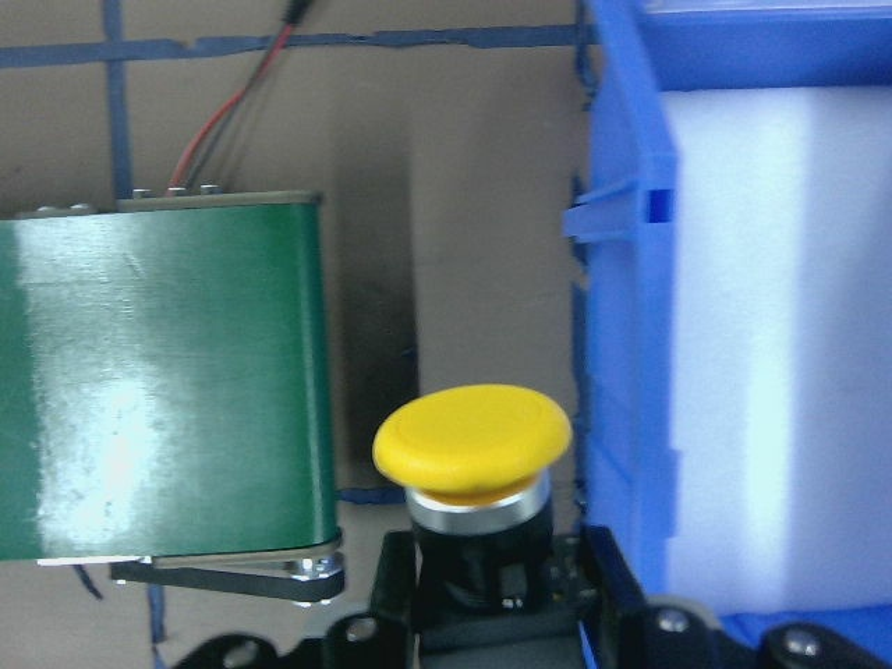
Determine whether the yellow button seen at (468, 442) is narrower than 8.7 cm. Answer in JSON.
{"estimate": true}
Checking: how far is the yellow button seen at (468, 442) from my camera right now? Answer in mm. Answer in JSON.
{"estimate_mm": 133}
